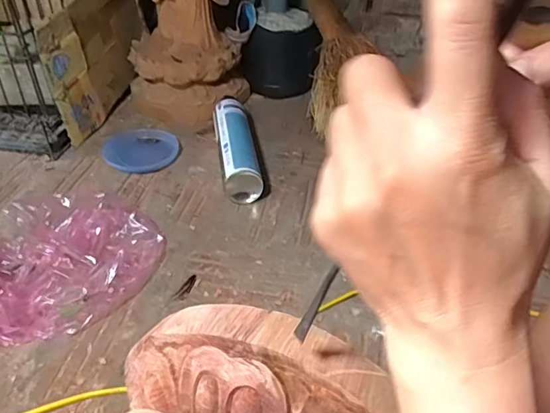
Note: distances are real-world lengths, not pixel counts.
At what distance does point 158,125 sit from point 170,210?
262 millimetres

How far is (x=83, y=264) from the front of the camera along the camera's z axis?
2.196 feet

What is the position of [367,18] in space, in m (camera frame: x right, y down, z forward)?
(0.214, -0.435, 1.115)

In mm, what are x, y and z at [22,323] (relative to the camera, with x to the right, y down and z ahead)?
(-310, 143, 591)

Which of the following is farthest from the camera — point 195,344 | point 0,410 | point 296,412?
point 0,410

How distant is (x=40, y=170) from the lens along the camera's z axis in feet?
2.827

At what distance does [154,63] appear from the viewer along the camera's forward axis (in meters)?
0.952

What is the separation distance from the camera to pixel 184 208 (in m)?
0.793

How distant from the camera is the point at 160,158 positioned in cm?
89.2

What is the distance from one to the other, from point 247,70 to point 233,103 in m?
0.169

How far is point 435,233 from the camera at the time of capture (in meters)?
0.157

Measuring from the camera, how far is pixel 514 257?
15.9 cm

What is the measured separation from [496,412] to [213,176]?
72.1 cm

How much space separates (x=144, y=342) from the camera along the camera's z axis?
33.5 centimetres

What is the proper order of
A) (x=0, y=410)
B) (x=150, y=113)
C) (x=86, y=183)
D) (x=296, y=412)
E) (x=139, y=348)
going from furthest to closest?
1. (x=150, y=113)
2. (x=86, y=183)
3. (x=0, y=410)
4. (x=139, y=348)
5. (x=296, y=412)

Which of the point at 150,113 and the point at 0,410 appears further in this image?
the point at 150,113

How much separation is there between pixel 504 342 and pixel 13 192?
83.2 centimetres

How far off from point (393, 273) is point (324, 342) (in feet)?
0.404

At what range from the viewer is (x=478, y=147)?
0.477 ft

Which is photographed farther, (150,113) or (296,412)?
(150,113)

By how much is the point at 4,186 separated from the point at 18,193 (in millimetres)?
42

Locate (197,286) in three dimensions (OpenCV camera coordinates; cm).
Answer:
(-10.6, 10.9, 65.8)

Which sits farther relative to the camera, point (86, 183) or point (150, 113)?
point (150, 113)
